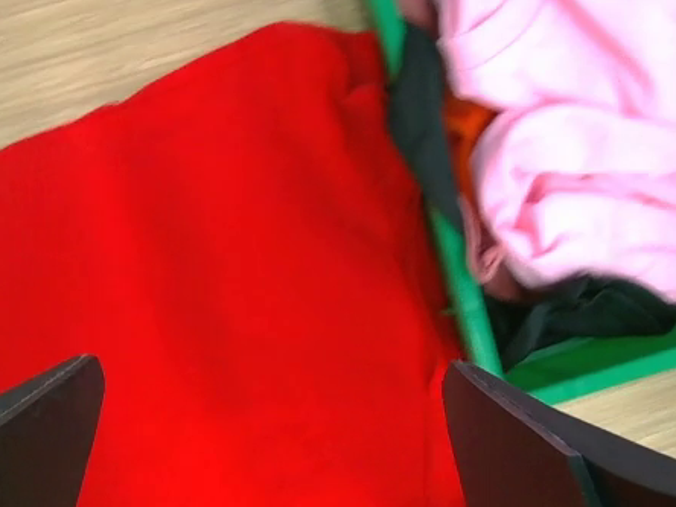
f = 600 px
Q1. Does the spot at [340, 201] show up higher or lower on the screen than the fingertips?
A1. In the shot, the spot at [340, 201] appears higher than the fingertips.

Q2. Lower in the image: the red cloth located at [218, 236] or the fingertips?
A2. In the image, the fingertips appear lower than the red cloth located at [218, 236].

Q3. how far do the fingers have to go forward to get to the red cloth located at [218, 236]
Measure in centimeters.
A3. Approximately 19.1 cm.

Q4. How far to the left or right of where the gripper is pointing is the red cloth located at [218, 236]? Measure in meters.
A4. 0.037 m to the left, approximately.

